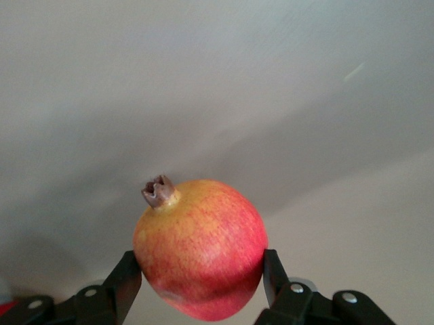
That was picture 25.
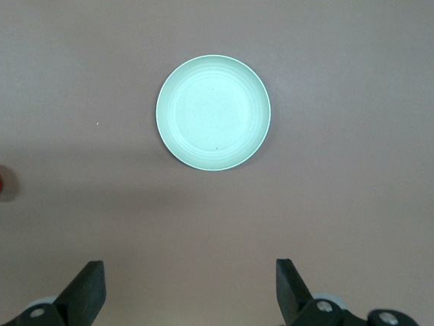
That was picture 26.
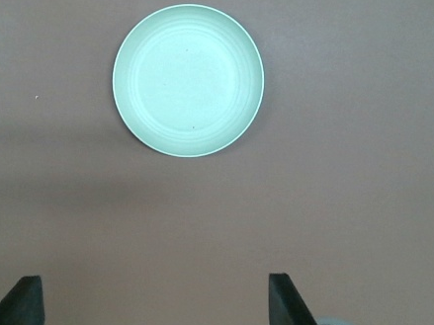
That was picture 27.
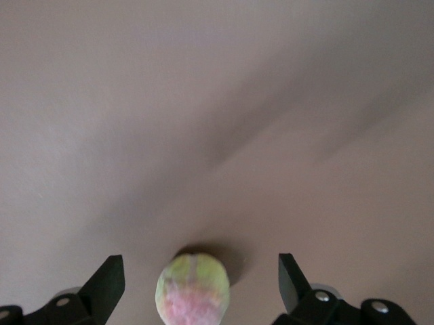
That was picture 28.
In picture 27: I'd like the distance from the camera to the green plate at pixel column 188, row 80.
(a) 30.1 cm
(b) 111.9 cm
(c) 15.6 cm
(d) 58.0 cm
d

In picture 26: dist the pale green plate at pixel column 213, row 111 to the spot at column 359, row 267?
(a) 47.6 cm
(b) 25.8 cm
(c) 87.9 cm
a

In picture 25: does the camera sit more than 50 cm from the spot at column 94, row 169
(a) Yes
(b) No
b

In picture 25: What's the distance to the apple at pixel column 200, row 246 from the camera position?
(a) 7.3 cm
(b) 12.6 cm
b

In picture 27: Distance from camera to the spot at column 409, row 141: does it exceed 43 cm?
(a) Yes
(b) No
a

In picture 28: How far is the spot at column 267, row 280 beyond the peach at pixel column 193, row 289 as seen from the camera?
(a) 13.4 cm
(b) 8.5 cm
b

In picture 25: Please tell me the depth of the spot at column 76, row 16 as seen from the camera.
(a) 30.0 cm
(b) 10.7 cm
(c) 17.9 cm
c

